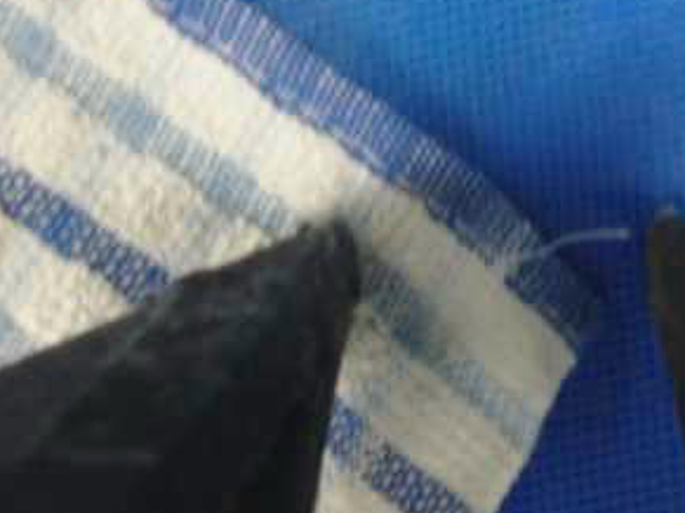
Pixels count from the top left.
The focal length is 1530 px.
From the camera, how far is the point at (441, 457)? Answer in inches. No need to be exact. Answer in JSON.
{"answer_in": 7}

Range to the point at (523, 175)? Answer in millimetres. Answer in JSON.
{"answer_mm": 172}

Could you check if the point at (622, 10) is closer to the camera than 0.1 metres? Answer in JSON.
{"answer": false}

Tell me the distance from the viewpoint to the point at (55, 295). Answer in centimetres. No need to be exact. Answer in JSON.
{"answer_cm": 18}

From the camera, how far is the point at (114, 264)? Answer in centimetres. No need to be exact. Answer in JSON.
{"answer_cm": 18}

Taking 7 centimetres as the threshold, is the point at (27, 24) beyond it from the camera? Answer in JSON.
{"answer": true}

